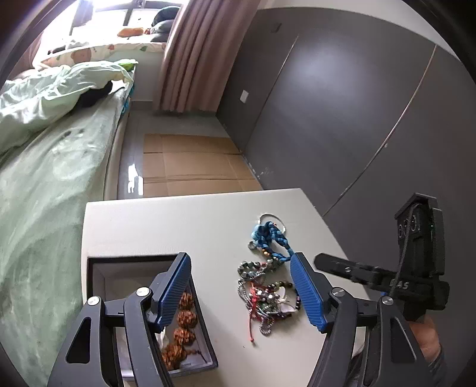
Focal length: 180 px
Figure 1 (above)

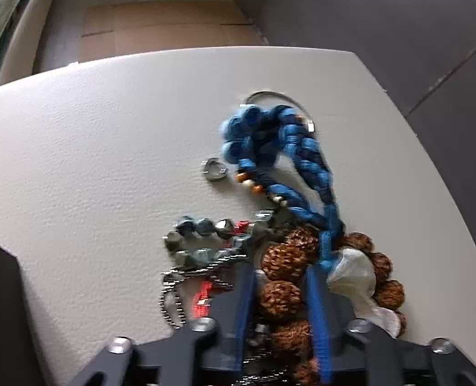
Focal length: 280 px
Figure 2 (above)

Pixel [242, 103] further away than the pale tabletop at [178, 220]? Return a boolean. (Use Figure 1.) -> true
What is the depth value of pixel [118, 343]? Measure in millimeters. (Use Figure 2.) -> about 69 mm
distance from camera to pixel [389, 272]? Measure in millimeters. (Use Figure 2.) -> about 132 mm
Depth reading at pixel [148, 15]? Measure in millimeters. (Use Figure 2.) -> about 912 mm
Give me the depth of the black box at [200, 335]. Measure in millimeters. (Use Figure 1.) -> about 130 mm
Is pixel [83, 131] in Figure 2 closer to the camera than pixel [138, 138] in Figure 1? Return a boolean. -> true
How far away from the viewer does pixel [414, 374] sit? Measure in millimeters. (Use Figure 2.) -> about 54 mm
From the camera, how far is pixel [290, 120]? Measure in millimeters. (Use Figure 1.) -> about 867 mm
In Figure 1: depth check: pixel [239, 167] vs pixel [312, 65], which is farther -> pixel [239, 167]
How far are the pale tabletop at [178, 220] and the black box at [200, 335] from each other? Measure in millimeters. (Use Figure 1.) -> about 169 mm
